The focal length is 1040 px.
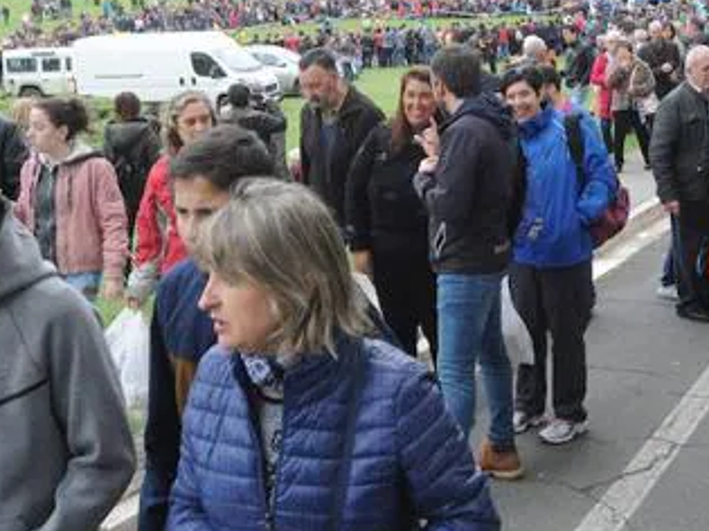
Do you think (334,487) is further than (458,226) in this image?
No

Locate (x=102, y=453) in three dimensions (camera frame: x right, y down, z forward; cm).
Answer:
(-54, 40, 233)

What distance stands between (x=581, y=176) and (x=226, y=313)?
3.61 m

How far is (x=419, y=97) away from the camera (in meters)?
4.72

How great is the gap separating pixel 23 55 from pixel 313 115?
110 ft

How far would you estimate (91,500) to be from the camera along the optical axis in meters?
2.31

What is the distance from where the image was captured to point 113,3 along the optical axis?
5747 centimetres

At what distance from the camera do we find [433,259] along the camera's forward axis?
4.44 meters

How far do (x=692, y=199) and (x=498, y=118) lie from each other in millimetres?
2825

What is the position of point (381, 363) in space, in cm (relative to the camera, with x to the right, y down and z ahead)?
(5, 18, 192)

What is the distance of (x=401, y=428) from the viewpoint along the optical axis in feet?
6.15

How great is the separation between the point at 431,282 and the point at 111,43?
97.2 feet

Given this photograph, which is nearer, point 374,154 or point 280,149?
point 374,154

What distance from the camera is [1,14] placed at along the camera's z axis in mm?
58504

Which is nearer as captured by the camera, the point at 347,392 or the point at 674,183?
the point at 347,392

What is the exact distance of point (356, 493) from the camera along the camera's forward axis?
1869 millimetres

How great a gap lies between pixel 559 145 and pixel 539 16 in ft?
160

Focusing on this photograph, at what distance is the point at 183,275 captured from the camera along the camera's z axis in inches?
99.6

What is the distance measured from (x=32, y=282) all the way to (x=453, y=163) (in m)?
2.20

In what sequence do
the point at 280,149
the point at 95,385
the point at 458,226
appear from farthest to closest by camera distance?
the point at 280,149
the point at 458,226
the point at 95,385

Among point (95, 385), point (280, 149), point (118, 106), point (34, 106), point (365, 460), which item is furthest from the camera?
point (118, 106)

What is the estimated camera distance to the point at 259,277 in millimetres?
1878

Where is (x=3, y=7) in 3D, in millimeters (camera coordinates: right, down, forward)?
(-19598, -14557, 60616)
